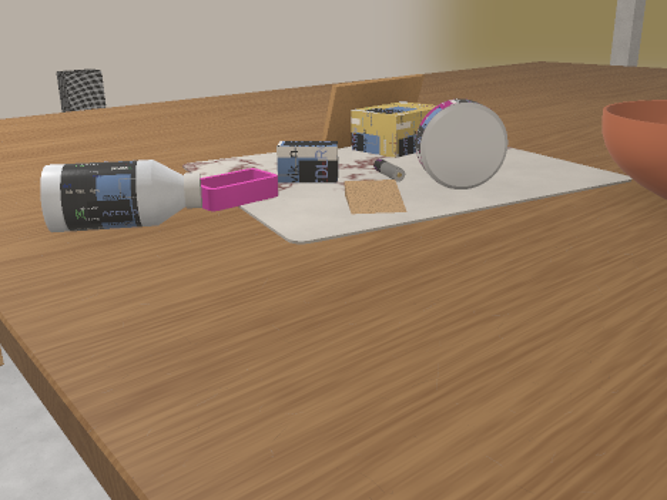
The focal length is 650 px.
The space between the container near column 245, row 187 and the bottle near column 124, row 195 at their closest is 9 millimeters.
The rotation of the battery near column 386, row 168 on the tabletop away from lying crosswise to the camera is 70 deg.
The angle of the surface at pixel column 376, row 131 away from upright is 0 deg.
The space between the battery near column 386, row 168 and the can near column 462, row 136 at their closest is 22 millimeters.
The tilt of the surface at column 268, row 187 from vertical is 1 deg.
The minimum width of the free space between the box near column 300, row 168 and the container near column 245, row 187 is 26 millimeters.
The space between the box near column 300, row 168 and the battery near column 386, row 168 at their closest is 44 millimeters.
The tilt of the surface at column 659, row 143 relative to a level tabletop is 82 deg.
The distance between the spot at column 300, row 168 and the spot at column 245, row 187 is 87 millimeters.
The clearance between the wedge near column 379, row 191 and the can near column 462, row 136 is 30 millimeters.
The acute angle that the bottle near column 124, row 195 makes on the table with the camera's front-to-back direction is 80 deg.
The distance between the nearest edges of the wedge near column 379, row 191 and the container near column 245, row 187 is 64 millimeters.
